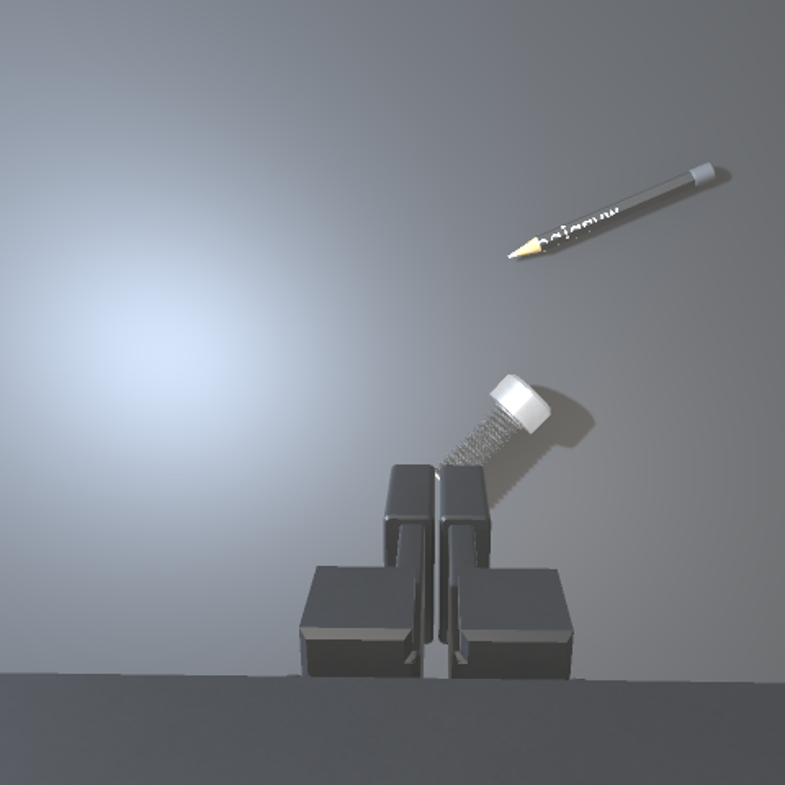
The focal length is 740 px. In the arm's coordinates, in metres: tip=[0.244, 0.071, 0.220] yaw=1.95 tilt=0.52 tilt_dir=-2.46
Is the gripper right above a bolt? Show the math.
Bolt: at (511, 412)
Going straight down, the gripper lands at: (519, 520)
Offset right in the picture ~ -0.002 m
Offset up in the picture ~ 0.055 m
Picture right, in the arm's axes = (cos(yaw), sin(yaw)) = (cos(1.95), sin(1.95)) = (-0.370, 0.929)
Picture up, in the arm's axes = (-sin(yaw), cos(yaw)) = (-0.929, -0.370)
Move = offset right * picture right + offset up * picture up = -0.002 * (-0.370, 0.929) + 0.055 * (-0.929, -0.370) = (-0.050, -0.022) m
Target = tip + move = (0.244, 0.071) + (-0.050, -0.022) = (0.194, 0.049) m
Length of the move = sqrt((-0.050)**2 + (-0.022)**2) = 0.055 m
Lined up (within 0.02 m)? 0.055 >= 0.02, so no
